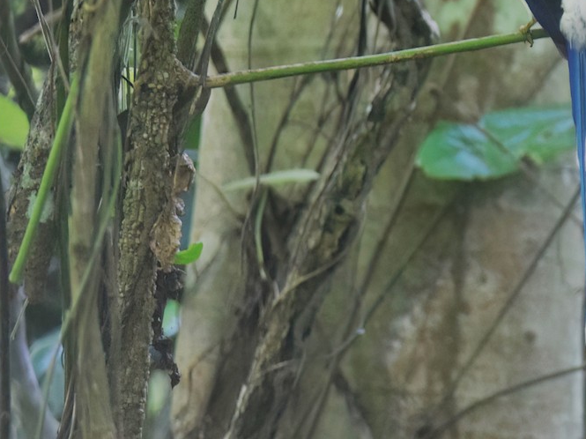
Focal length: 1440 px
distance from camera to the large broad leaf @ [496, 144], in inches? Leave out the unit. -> 46.2
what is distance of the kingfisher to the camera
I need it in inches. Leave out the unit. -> 41.0
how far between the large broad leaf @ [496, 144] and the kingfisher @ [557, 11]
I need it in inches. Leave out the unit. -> 6.7
